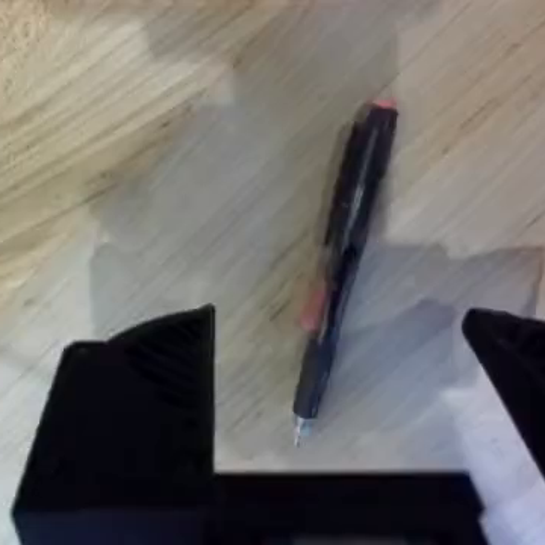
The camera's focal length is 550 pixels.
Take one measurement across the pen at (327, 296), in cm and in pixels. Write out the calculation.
Real size ≈ 12.8 cm
Edge pixels: (295, 414), (381, 101)
Size in pixels = sqrt((381 - 295)^2 + (414 - 101)^2) = 325 px
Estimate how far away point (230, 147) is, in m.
0.21
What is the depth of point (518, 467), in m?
0.25
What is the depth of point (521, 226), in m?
0.22
